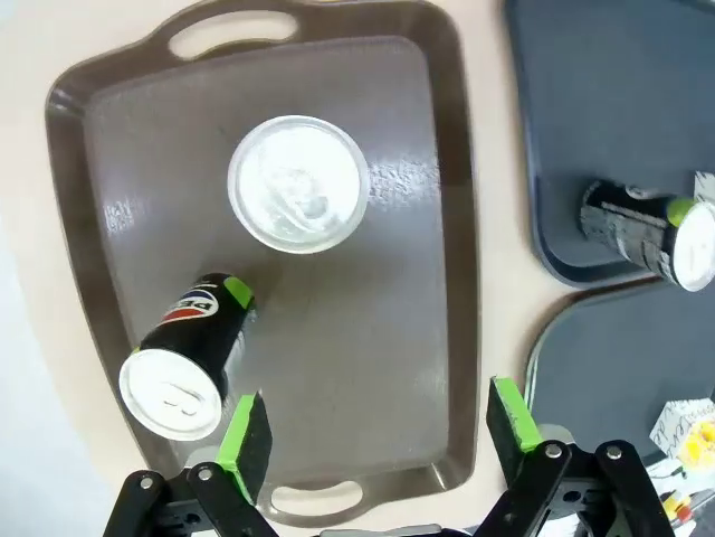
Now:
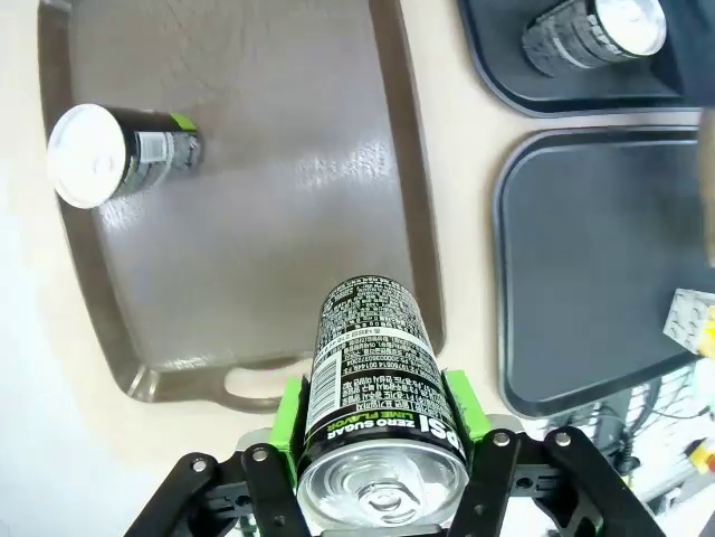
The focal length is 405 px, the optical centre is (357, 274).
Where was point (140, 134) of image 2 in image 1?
[225, 368]
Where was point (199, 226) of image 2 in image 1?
[252, 377]
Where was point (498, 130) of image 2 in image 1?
[542, 296]
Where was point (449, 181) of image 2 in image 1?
[492, 343]
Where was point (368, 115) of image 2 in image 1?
[427, 287]
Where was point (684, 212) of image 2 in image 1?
[685, 342]
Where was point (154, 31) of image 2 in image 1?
[198, 169]
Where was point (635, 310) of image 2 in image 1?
[628, 424]
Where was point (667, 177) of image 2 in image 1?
[677, 316]
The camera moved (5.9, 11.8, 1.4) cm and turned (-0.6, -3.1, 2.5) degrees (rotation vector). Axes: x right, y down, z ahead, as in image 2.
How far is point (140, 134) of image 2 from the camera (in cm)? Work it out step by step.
In image 1: (225, 368)
Lens distortion: too large to triangulate
Depth by eye ≈ 17.9 cm
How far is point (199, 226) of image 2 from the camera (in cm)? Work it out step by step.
In image 1: (252, 377)
Lens distortion: too large to triangulate
Depth by eye ≈ 29.4 cm
